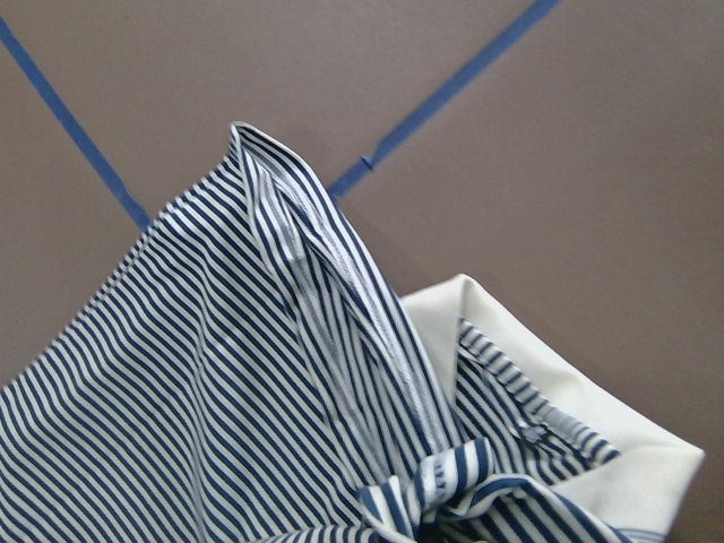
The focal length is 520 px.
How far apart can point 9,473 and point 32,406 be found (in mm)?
42

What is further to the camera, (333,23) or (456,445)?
(333,23)

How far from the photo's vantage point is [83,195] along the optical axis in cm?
33.4

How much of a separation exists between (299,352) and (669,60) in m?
0.25

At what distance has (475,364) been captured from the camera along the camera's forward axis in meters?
0.26

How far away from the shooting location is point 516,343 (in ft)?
0.84

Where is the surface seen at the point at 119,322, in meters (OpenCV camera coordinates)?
(-0.145, 0.032, 0.311)

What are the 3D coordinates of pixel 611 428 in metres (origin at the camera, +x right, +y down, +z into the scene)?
(0.112, 0.072, 0.236)

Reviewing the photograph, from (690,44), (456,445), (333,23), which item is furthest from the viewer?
(333,23)

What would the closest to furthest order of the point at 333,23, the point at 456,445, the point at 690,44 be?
the point at 456,445
the point at 690,44
the point at 333,23

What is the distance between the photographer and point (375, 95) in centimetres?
30.5

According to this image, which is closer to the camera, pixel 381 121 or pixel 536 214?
pixel 536 214

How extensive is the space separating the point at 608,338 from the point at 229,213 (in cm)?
21.6

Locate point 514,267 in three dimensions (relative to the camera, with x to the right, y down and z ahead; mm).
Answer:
(80, -1, 279)

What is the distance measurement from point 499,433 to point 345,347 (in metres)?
0.09

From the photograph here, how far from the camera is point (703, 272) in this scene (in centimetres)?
26.2

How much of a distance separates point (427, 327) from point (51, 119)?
28.4cm

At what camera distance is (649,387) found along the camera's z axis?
0.26 meters

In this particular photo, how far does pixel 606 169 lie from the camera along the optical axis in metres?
0.28

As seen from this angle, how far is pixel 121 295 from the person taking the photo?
0.31 metres

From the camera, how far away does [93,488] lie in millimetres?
307

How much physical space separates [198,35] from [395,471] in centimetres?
28.5

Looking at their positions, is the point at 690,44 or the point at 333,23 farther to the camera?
the point at 333,23
